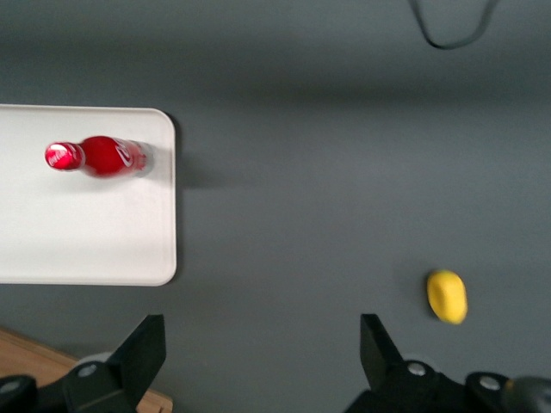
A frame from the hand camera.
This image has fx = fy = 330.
the point at column 407, row 182 depth (from camera) - 0.525 m
the point at column 288, row 228 depth estimate - 0.525 m
the tray at column 77, row 232 depth value - 0.512 m
